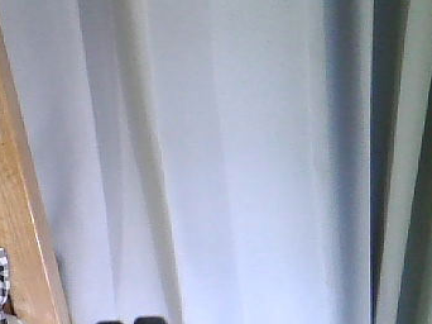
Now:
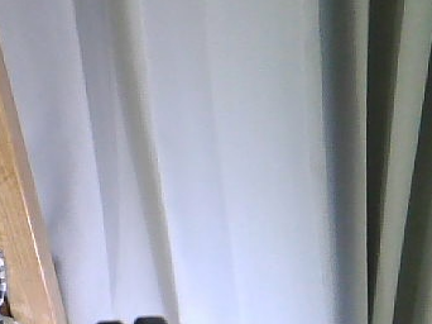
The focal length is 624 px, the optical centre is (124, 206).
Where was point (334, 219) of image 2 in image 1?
[337, 218]
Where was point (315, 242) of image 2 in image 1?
[318, 241]
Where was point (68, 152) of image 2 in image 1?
[72, 150]
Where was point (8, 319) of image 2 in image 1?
[11, 317]
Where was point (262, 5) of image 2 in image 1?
[266, 3]
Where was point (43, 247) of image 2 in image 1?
[46, 245]
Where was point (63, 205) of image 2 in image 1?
[67, 204]
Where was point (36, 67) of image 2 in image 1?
[39, 65]
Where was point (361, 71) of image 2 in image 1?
[366, 70]
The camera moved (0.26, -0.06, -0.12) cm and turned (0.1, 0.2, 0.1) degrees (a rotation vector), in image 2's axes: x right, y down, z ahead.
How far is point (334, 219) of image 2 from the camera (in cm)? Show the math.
In image 1: (337, 218)
Lens distortion: small
With the camera's turn undone = (337, 218) rotated by (-0.1, -0.2, -0.1) degrees = (335, 219)
Shift in x = 335 - 334 = 1 px, too small to triangulate
Depth ≈ 101.3 cm
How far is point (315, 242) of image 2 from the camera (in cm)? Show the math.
In image 1: (318, 241)
Lens distortion: small
With the camera's turn undone = (318, 241) rotated by (-0.1, -0.2, -0.1) degrees = (316, 242)
Shift in x = 316 - 315 = 1 px, too small to triangulate
Depth ≈ 89.8 cm
